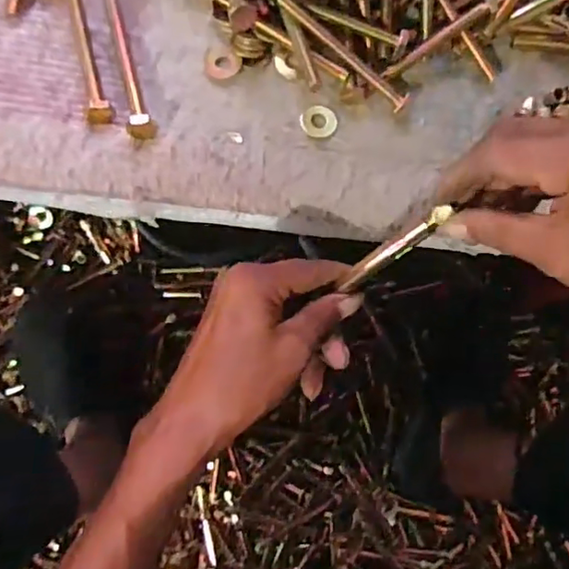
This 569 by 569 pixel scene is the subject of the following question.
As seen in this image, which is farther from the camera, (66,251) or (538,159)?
(66,251)

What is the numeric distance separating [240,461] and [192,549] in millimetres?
125

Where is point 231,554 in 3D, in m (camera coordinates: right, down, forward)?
(-0.058, 0.330, 0.694)

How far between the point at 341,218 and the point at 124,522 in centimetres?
21.7

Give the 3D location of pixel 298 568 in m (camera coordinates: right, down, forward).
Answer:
(0.021, 0.340, 0.669)

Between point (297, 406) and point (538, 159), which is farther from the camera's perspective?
point (297, 406)

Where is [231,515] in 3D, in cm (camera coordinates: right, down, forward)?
(-5.7, 27.9, 69.0)

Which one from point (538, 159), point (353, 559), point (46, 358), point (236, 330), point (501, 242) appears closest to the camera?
point (538, 159)

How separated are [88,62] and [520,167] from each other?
0.277 m

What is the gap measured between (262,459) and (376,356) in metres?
0.187

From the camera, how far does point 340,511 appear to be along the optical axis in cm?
67.4

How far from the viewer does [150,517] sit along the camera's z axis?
0.293 m

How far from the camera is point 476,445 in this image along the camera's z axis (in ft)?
2.315

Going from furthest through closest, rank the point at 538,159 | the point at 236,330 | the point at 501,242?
the point at 236,330 > the point at 501,242 > the point at 538,159

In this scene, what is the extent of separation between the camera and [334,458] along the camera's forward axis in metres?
0.690

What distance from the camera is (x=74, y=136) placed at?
38.3 centimetres

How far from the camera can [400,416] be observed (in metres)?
0.706

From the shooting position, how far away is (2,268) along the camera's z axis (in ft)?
2.506

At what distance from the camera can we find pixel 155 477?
11.62 inches

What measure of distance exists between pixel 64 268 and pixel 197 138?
1.512ft

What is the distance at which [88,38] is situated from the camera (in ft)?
1.307

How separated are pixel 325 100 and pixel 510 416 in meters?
0.509

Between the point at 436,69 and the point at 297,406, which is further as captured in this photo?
the point at 297,406
